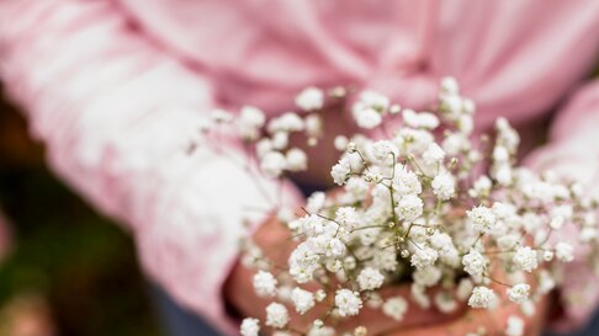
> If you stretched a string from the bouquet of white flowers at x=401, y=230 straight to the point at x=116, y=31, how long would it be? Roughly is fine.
Approximately 29cm.
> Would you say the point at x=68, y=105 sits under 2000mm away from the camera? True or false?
True
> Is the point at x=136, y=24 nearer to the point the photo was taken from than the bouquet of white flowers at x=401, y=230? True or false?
False
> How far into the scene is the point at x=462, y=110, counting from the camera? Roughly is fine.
The point at x=462, y=110 sits about 71cm away.
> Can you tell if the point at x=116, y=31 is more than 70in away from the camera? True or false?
False
